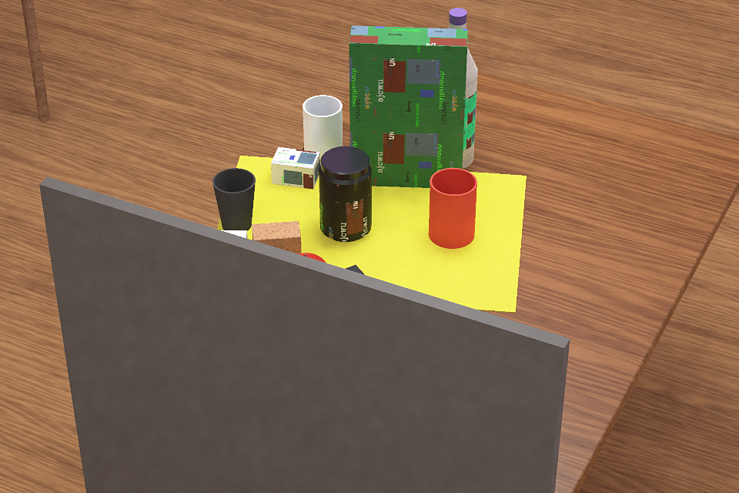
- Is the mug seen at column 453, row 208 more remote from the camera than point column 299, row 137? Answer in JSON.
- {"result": false}
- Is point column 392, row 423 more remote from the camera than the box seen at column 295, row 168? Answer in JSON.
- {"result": false}
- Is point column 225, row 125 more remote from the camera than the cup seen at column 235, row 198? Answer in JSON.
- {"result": true}
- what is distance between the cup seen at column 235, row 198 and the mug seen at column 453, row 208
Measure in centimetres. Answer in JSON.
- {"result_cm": 36}
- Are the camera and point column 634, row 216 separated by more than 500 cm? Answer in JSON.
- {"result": false}
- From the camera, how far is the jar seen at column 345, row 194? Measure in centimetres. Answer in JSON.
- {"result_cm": 272}
